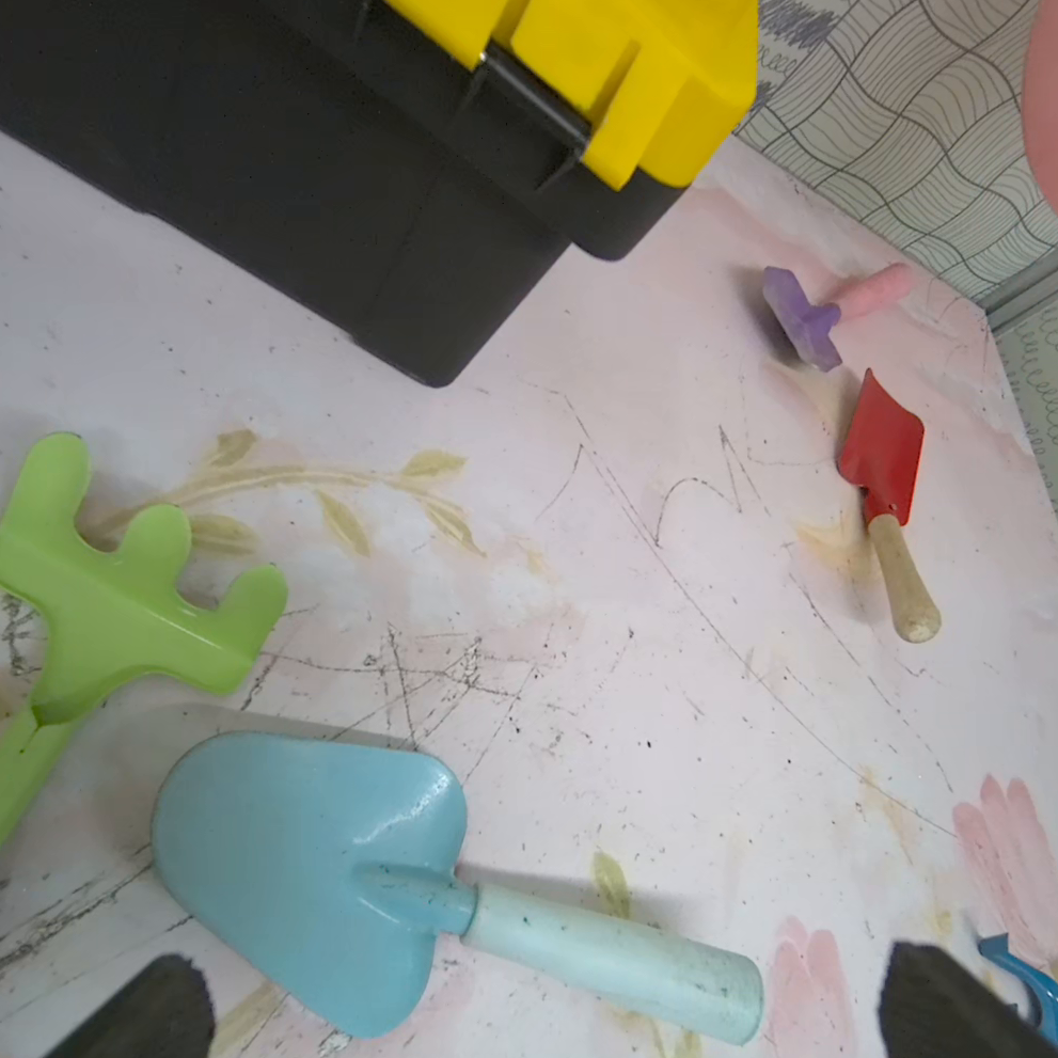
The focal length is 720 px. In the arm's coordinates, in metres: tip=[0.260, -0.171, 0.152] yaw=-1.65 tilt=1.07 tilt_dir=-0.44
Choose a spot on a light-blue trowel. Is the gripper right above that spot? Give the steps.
Light-blue trowel: at (310, 869)
Spot straight below the gripper: (293, 995)
Gap right in the image ~ 0.001 m
Gap up in the image ~ 0.029 m
Image right, in the arm's axes = (cos(yaw), sin(yaw)) = (cos(-1.65), sin(-1.65)) = (-0.079, -0.997)
Image up, in the arm's axes = (-sin(yaw), cos(yaw)) = (0.997, -0.079)
Move = gap right * image right + gap up * image up = 0.001 * (-0.079, -0.997) + 0.029 * (0.997, -0.079) = (0.029, -0.003) m
New position = tip + move = (0.260, -0.171) + (0.029, -0.003) = (0.289, -0.174) m
Length of the move = sqrt(0.029**2 + (-0.003)**2) = 0.029 m
Lined up (within 0.02 m)? 0.029 >= 0.02, so no
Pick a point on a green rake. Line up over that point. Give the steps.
Green rake: at (124, 602)
Spot straight below the gripper: (293, 995)
Gap right in the image ~ -0.061 m
Gap up in the image ~ 0.088 m
Image right, in the arm's axes = (cos(yaw), sin(yaw)) = (cos(-1.65), sin(-1.65)) = (-0.079, -0.997)
Image up, in the arm's axes = (-sin(yaw), cos(yaw)) = (0.997, -0.079)
Move = gap right * image right + gap up * image up = -0.061 * (-0.079, -0.997) + 0.088 * (0.997, -0.079) = (0.093, 0.054) m
New position = tip + move = (0.260, -0.171) + (0.093, 0.054) = (0.353, -0.117) m
Length of the move = sqrt(0.093**2 + 0.054**2) = 0.108 m
Already lined up (within 0.02 m)? 0.108 >= 0.02, so no
